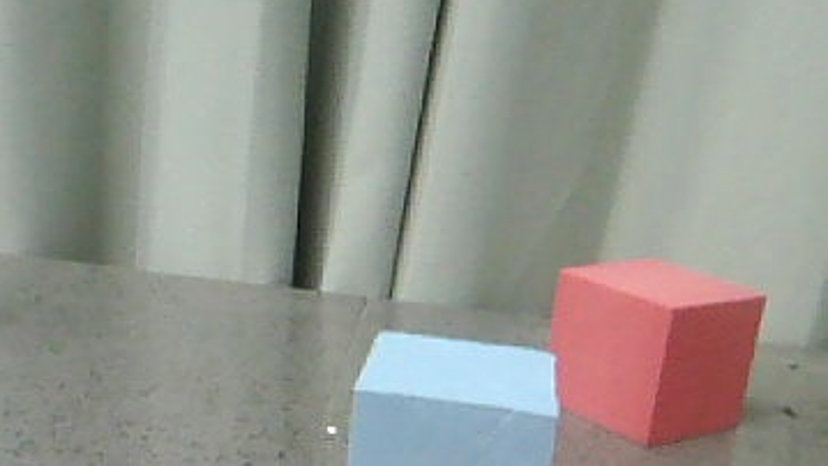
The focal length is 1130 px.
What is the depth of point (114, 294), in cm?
60.7
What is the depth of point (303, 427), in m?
0.457
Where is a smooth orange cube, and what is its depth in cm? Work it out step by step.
Position in the image: (649, 335)
Endpoints: (552, 332), (749, 372)
Size in pixels = √((749 − 552)² + (372 − 332)²) = 201 px
Physical size ≈ 8.4 cm
Distance from the camera = focal length × physical size ÷ size in pixels = 1130 × 8.4 ÷ 201 = 47.2 cm
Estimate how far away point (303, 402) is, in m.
0.482
